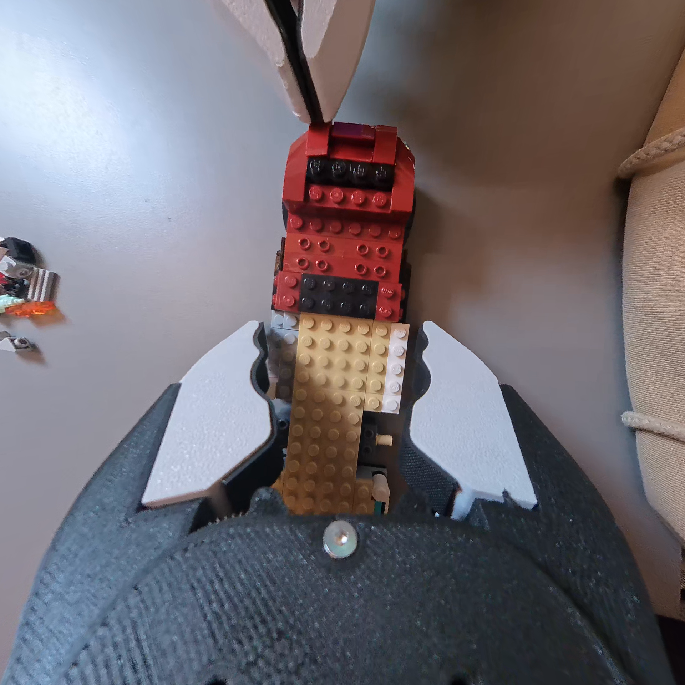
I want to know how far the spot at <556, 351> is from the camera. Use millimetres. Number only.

145

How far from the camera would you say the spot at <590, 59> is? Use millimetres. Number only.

138

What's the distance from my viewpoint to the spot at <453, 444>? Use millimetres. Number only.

71

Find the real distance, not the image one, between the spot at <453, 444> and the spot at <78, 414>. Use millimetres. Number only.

183

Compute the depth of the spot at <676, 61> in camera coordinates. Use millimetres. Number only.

137

